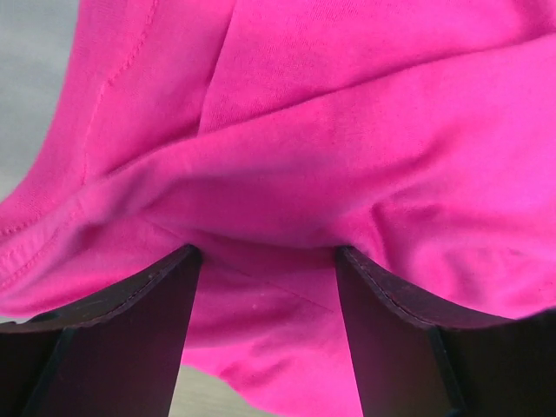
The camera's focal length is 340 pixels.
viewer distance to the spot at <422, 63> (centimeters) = 12.0
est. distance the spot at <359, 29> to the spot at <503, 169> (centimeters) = 7.6
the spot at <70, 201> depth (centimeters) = 13.3
